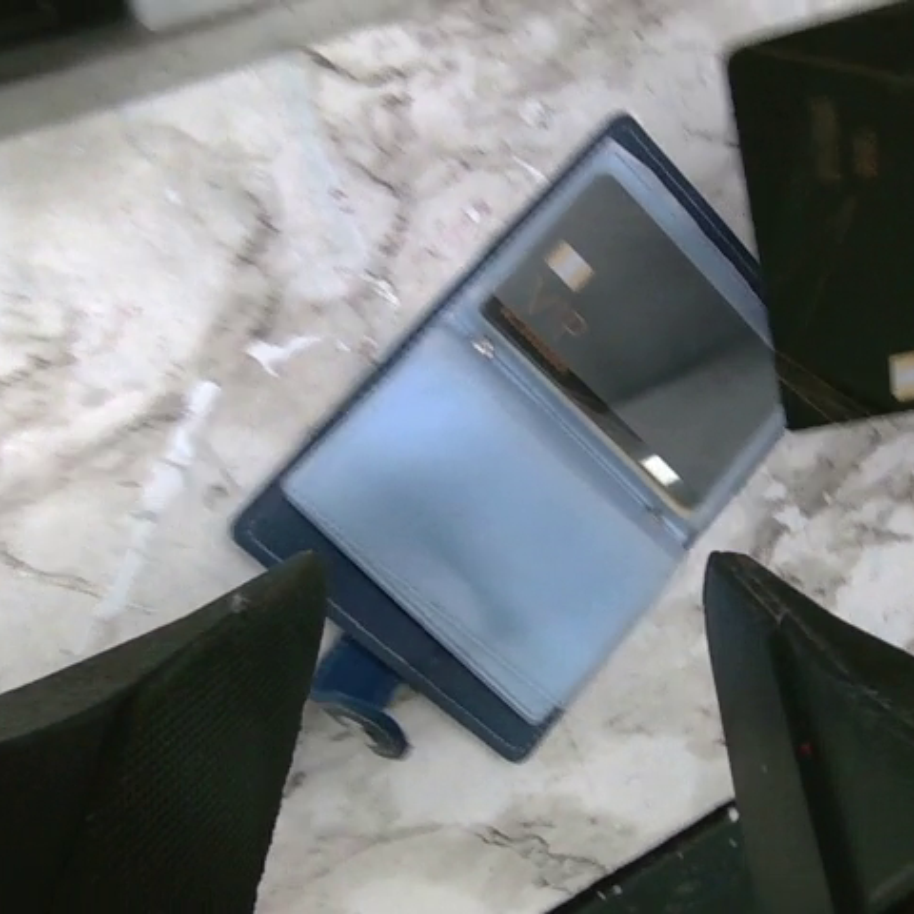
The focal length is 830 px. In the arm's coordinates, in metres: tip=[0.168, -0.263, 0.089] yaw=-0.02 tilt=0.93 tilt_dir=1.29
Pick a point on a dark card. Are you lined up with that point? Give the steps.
Dark card: at (635, 334)
Going straight down, the gripper lands at: (434, 541)
Gap right in the picture ≈ 0.057 m
Gap up in the picture ≈ 0.057 m
Picture right, in the arm's axes = (cos(yaw), sin(yaw)) = (cos(-0.02), sin(-0.02)) = (1.000, -0.020)
Picture up, in the arm's axes = (-sin(yaw), cos(yaw)) = (0.020, 1.000)
Move = gap right * picture right + gap up * picture up = 0.057 * (1.000, -0.020) + 0.057 * (0.020, 1.000) = (0.058, 0.056) m
New position = tip + move = (0.168, -0.263) + (0.058, 0.056) = (0.226, -0.207) m
Distance to move = sqrt(0.058^2 + 0.056^2) = 0.081 m
Lined up (within 0.02 m)? 0.081 >= 0.02, so no
